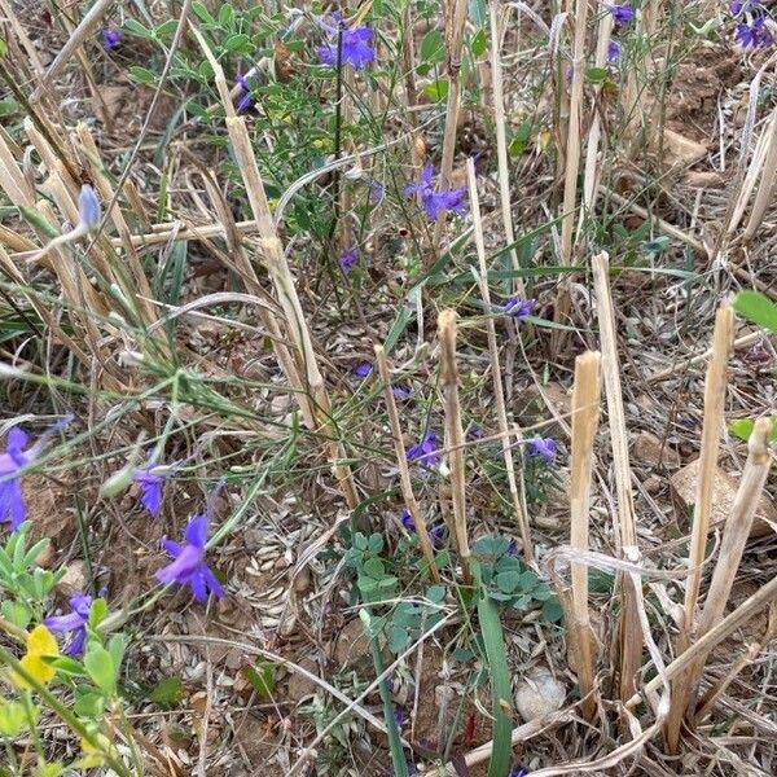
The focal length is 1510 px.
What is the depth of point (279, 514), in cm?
72.0
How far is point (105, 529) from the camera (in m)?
0.73
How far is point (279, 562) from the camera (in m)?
0.71
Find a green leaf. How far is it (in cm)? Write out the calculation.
Pixel: (496, 685)
Opposite edges: (483, 592), (504, 776)
Size in the image = √((504 - 483)² + (776 - 592)²) = 185 px
Real size ≈ 7.5 cm
Depth = focal length × real size / size in the image = 1510 × 7.5 / 185 = 61.2 cm
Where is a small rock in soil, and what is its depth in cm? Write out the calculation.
Pixel: (539, 696)
Opposite edges: (521, 716), (554, 677)
Size in the image = √((554 - 521)² + (716 - 677)²) = 51 px
Real size ≈ 2.2 cm
Depth = focal length × real size / size in the image = 1510 × 2.2 / 51 = 65.1 cm
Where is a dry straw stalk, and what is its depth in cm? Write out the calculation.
Pixel: (282, 289)
Opposite edges: (193, 25), (352, 506)
Size in the image = √((352 - 193)² + (506 - 25)²) = 507 px
Real size ≈ 20.2 cm
Depth = focal length × real size / size in the image = 1510 × 20.2 / 507 = 60.2 cm
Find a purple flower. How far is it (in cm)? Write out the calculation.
Pixel: (191, 562)
Opposite edges: (189, 521), (198, 601)
Size in the image = √((198 - 189)² + (601 - 521)²) = 81 px
Real size ≈ 2.9 cm
Depth = focal length × real size / size in the image = 1510 × 2.9 / 81 = 54.1 cm
